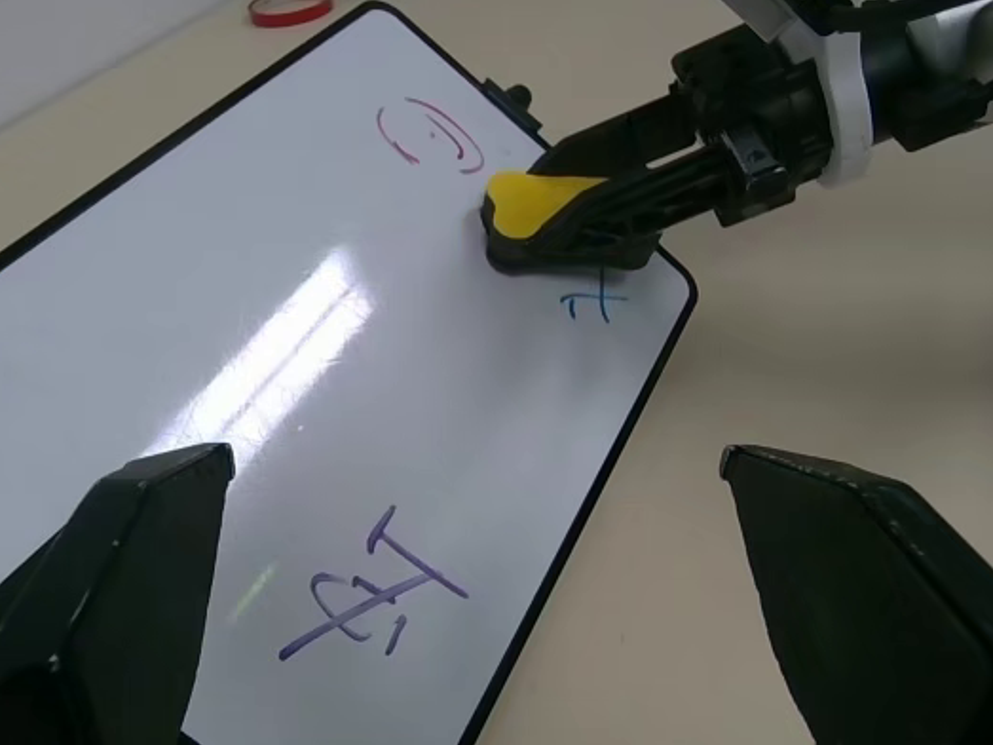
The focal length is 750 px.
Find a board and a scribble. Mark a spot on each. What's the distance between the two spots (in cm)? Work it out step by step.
Board: at (278, 289), depth ≈ 26.2 cm
Scribble: at (378, 597), depth ≈ 23.3 cm
Difference in the image plane ≈ 10.7 cm
Depth difference = 26.2 − 23.3 = 2.9 cm
Total distance = √(difference in the image plane² + depth difference²) = √(10.7² + 2.9²) = 11.1 cm
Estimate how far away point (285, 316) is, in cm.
25.9
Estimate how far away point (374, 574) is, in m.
0.236
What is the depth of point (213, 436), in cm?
23.1
